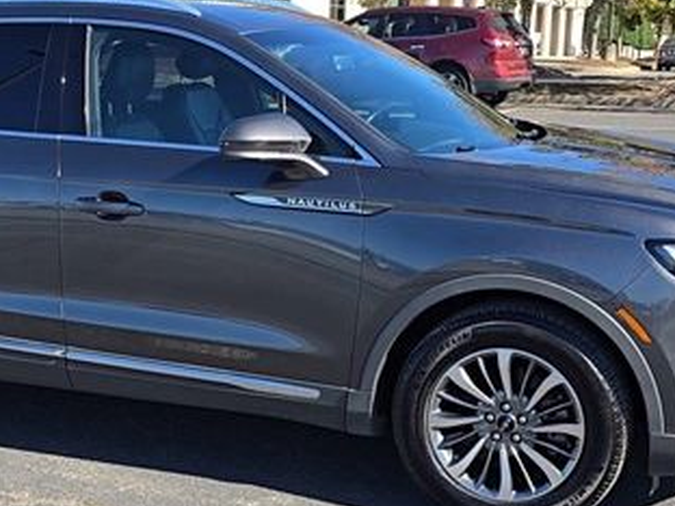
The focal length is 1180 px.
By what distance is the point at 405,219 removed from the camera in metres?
4.14

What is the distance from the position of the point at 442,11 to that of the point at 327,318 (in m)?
19.0

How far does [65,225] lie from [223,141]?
2.57ft

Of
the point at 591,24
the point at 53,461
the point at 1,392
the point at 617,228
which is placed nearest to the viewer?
the point at 617,228

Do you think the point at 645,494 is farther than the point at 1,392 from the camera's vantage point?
No

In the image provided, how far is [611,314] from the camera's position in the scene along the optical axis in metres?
3.93

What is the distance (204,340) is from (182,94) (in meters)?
0.96

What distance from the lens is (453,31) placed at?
2209 centimetres

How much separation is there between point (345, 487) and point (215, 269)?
100 cm

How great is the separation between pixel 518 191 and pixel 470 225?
203 millimetres

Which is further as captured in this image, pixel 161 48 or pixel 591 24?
pixel 591 24

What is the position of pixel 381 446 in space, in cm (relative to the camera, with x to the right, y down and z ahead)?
(19, 83, 502)

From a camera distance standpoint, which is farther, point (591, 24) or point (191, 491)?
point (591, 24)

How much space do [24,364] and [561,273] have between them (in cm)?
217

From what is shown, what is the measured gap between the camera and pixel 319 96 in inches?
172

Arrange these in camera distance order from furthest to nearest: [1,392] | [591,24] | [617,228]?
[591,24], [1,392], [617,228]

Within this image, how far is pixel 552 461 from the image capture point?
13.4ft

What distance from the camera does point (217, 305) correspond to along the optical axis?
436 centimetres

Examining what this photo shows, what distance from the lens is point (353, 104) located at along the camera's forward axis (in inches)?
176

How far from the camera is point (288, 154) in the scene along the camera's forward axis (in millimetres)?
4167

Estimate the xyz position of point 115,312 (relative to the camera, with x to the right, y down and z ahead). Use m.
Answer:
(-0.85, 0.23, 4.50)

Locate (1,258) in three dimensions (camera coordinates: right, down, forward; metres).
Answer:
(-1.34, 0.02, 4.65)

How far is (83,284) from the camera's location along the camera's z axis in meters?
4.54
